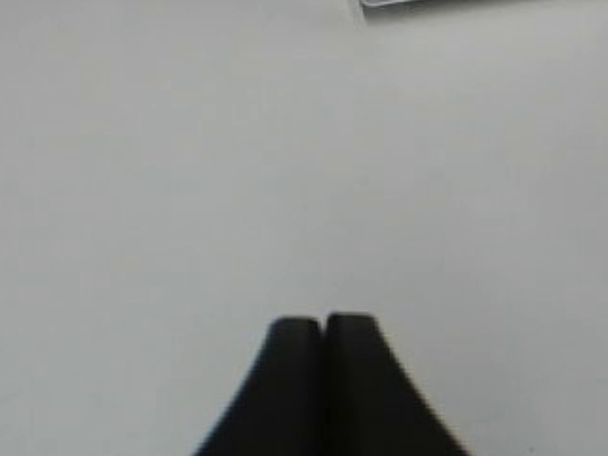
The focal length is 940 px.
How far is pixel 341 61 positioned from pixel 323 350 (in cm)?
42.6

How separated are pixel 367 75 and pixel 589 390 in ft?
0.69

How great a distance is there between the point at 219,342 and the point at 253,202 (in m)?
0.08

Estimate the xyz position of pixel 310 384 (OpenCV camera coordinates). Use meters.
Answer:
(0.001, 0.016, 0.099)

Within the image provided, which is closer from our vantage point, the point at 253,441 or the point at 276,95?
the point at 253,441

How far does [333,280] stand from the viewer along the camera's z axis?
43.4 cm

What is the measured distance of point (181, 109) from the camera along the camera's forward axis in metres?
0.51

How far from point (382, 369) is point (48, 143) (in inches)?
17.07

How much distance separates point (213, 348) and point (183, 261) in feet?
0.17

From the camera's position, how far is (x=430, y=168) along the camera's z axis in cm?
46.6

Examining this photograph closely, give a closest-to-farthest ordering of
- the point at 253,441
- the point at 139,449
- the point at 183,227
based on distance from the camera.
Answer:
the point at 253,441 < the point at 139,449 < the point at 183,227

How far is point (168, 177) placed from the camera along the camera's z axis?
1.583 ft

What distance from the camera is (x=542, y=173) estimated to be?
0.46 metres

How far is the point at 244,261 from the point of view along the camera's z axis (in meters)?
0.45

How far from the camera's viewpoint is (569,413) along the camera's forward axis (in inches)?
15.13

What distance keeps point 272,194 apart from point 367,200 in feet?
0.16

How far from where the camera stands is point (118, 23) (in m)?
0.56

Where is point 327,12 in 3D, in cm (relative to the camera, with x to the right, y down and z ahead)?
(1.4, -12.8, 54.5)

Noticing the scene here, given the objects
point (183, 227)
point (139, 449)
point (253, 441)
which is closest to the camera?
point (253, 441)

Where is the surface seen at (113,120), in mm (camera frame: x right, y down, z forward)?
(-104, -59, 511)

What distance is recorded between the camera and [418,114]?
48.9 centimetres

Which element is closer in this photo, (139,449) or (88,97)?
(139,449)
